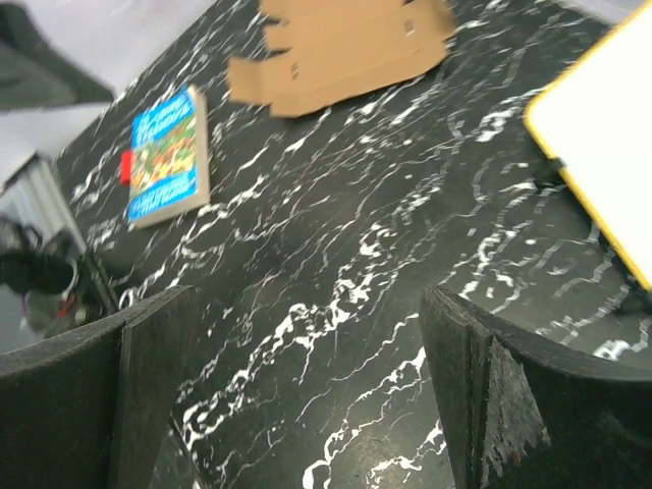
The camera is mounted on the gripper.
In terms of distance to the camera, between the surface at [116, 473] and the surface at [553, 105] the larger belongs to the surface at [553, 105].
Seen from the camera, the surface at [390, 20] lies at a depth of 0.573 meters.
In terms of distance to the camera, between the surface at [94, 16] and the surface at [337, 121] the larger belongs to the surface at [94, 16].
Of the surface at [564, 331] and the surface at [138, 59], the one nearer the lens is the surface at [564, 331].
